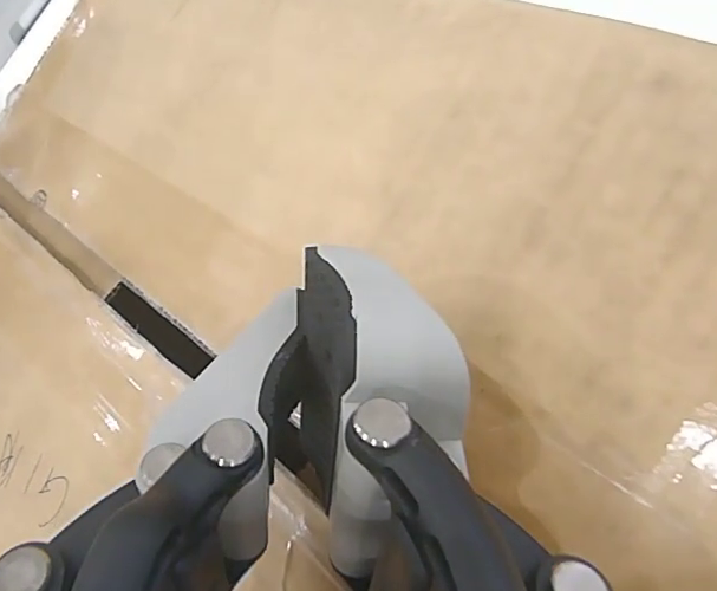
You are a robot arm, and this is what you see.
**Question:** Is the box near (580, 187) farther from the camera than the spot at pixel (240, 60), or is it the other way around?
**Answer:** spot at pixel (240, 60)

**Question:** How far is the spot at pixel (105, 278) from me, looking through this camera (meters)? Leave out the unit.
**Answer:** 0.176

**Question:** What depth would a depth sensor at the camera report for the spot at pixel (345, 114) (meters)? Leave out the unit.
**Answer:** 0.151

**Question:** What's the distance to the spot at pixel (373, 324) from the camera position (meters)? Leave out the unit.
**Answer:** 0.099

**Question:** Do you think the spot at pixel (516, 297) or the spot at pixel (200, 538) is closer to the camera?
**Answer:** spot at pixel (200, 538)

**Question:** How far is the spot at pixel (142, 153) from me, looking through this camera (meters)? Leave out the unit.
**Answer:** 0.185

